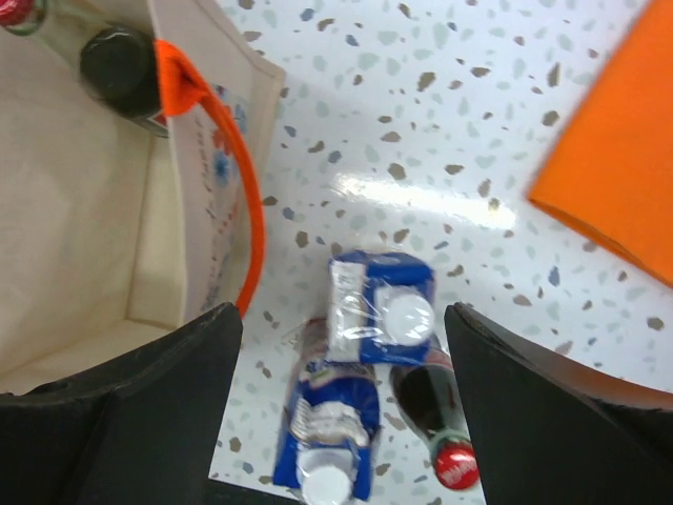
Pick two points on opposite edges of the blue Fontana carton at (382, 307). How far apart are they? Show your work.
True span ≈ 5.8 cm
Edge pixels: (329, 306), (432, 308)
Apparent span = √((432 - 329)² + (308 - 306)²) = 103 px
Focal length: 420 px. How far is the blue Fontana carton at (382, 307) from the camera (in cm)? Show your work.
Distance = focal length · true span / apparent span = 420 · 5.8 / 103 = 23.7 cm
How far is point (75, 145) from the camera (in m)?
0.339
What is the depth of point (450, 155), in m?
0.455
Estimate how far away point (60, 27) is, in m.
0.258
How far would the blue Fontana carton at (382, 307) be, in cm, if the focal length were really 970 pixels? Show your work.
Distance = focal length · true span / apparent span = 970 · 5.8 / 103 = 54.6 cm
